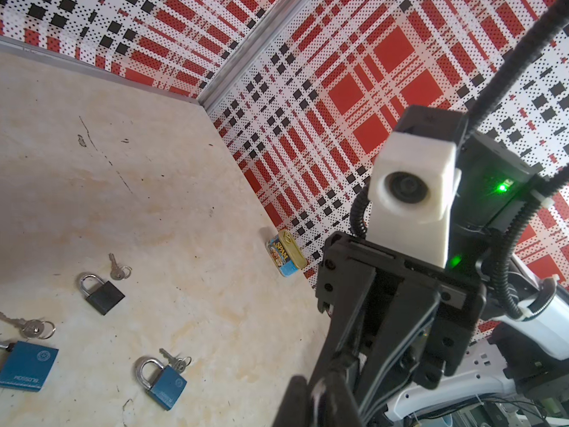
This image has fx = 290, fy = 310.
Suppose the arm on whichever side of the frame is closer handles the small blue padlock at pixel 166,387. Is that the left-side arm?
yes
Would you be wrong to say the dark padlock at pixel 104,296 is in neither the centre nor the right of the picture?
no
If the small blue padlock at pixel 166,387 were knocked straight sideways toward the closer of the photo's left and right edges, which edge would it head for, left or right?
left
With y growing downward, would a filter keeping objects whose y is greater than the y of the dark padlock at pixel 104,296 keep the small blue padlock at pixel 166,387?
yes
